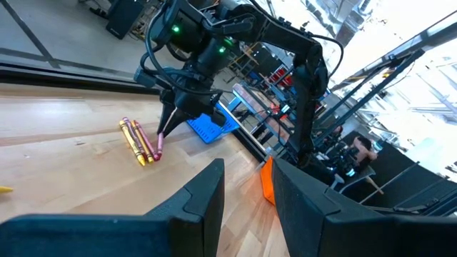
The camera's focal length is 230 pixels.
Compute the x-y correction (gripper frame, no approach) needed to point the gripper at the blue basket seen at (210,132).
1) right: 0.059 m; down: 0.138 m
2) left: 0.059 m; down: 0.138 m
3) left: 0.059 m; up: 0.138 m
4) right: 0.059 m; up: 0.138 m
2
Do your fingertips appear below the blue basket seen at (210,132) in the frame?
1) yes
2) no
1
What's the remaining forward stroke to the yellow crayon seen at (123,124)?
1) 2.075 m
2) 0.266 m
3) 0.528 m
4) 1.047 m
2
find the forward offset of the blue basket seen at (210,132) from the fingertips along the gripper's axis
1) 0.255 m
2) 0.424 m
2
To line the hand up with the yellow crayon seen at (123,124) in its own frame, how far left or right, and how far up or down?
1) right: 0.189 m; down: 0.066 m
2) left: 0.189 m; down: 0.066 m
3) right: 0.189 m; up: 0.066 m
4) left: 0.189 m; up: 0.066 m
2
